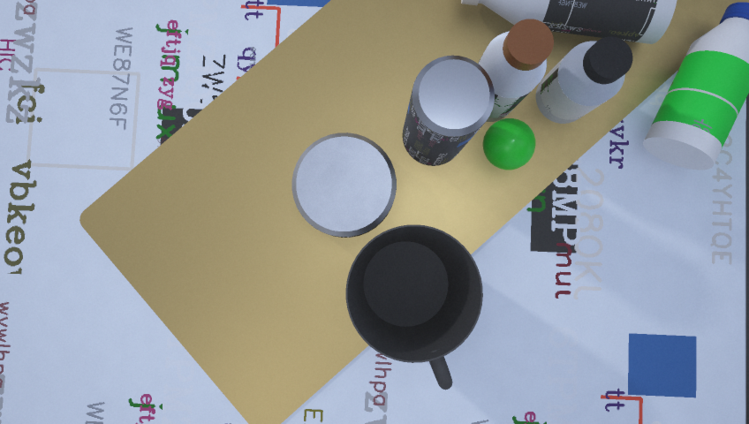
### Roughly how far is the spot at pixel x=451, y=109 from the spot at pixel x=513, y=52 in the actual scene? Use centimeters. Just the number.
6

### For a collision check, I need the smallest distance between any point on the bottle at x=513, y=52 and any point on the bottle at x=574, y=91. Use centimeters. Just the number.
2

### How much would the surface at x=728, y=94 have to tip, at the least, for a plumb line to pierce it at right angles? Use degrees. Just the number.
9

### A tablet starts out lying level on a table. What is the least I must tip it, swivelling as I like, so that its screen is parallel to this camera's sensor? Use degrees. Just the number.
4

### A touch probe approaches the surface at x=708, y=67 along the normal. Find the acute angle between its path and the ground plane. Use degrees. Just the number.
54

